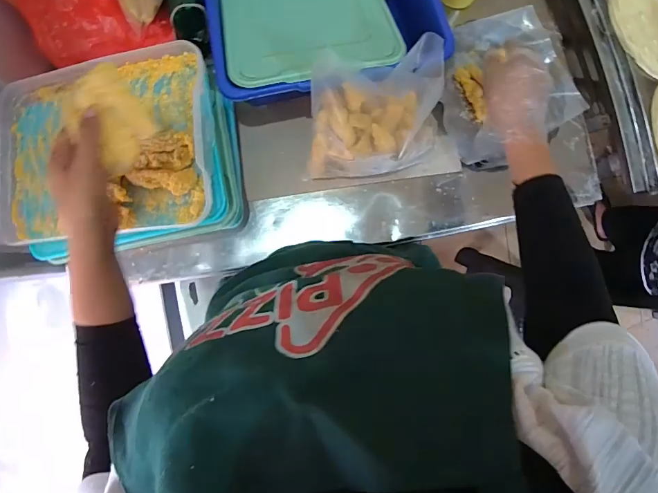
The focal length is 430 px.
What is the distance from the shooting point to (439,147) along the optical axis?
23.28 inches

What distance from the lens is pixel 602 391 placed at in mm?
206

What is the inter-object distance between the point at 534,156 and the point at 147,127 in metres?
0.39

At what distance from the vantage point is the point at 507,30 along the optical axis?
554 millimetres

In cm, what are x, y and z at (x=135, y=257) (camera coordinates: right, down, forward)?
(-28.5, 1.9, 58.3)

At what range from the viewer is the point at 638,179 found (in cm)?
57.7

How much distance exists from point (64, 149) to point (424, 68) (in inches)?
14.89

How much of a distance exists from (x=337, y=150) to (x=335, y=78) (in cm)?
10.7

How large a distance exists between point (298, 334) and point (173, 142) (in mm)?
303

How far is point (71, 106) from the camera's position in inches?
12.84

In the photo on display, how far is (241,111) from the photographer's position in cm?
59.2

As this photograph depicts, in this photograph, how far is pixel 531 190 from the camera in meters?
0.42

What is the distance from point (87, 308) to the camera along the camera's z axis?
318mm

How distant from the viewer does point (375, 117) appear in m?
0.52

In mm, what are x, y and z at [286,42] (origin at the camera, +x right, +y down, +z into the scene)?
(-55, -259, 495)

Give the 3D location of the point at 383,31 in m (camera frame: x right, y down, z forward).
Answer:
(0.069, -0.273, 0.488)
